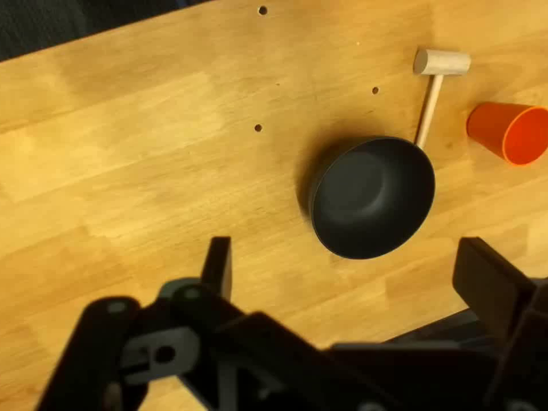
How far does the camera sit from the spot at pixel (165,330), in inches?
4.3 in.

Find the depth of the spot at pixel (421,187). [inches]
22.4 in.

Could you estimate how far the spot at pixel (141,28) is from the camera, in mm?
448 mm.

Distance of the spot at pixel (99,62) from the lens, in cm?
45.0 cm.

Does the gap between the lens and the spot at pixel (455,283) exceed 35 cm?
No.

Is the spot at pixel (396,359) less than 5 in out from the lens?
Yes.

